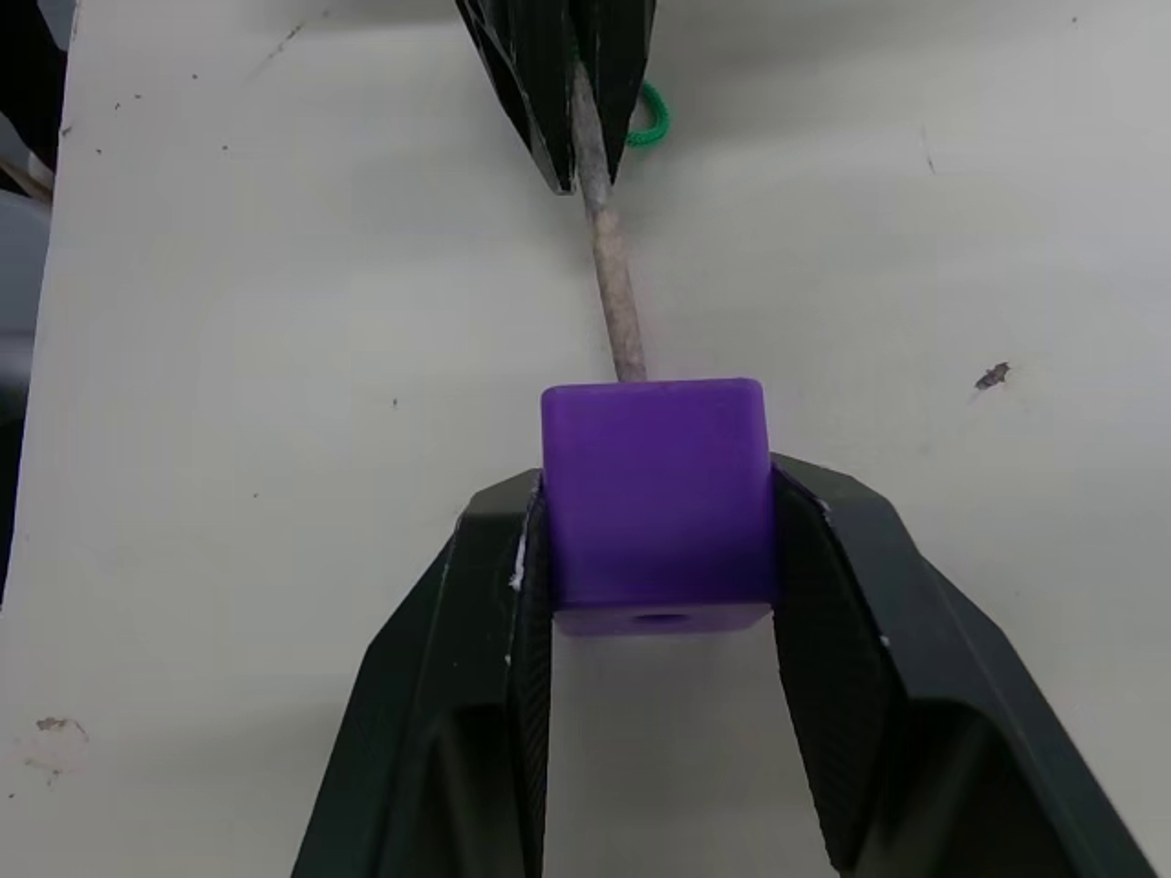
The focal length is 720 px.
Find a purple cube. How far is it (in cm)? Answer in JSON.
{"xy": [655, 465], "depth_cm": 8.4}
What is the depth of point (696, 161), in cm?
12.8
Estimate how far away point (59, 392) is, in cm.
11.6
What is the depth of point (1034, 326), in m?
0.119
